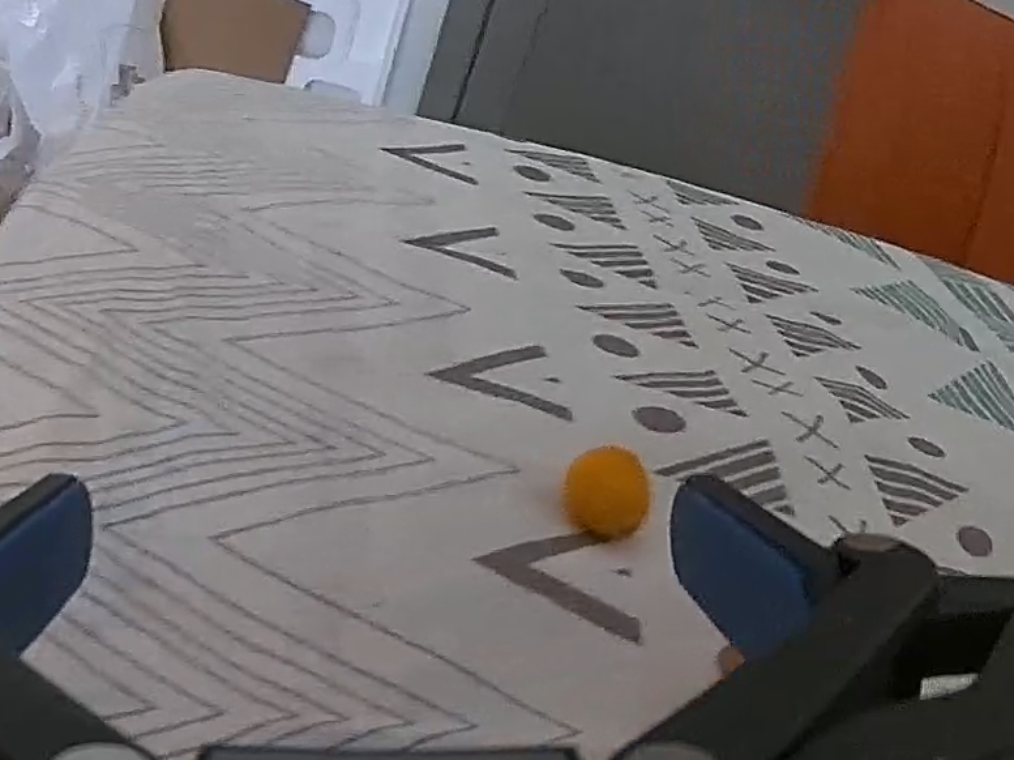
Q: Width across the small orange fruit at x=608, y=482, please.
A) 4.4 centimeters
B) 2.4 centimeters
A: B
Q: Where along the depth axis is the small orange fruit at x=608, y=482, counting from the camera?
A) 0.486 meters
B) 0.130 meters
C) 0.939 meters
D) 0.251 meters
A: D
